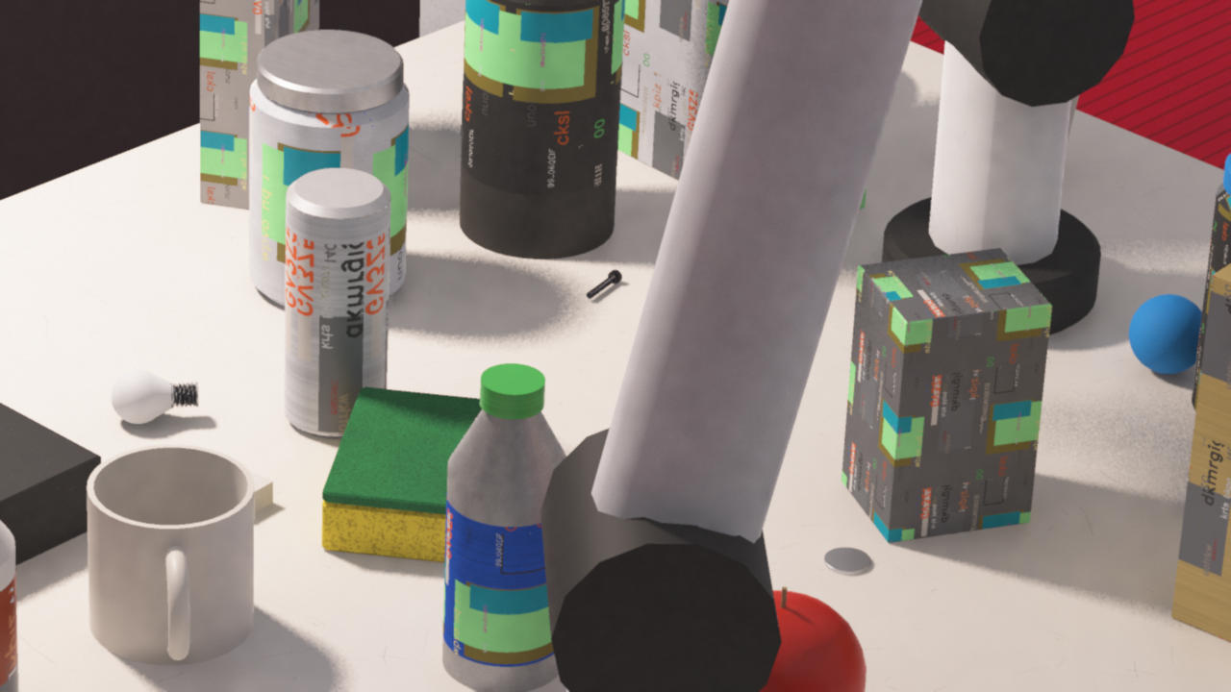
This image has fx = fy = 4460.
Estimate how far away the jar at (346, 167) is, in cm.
239.9
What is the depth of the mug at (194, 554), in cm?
209.6
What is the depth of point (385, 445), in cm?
223.1
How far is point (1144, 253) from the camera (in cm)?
252.8
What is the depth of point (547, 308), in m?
2.439
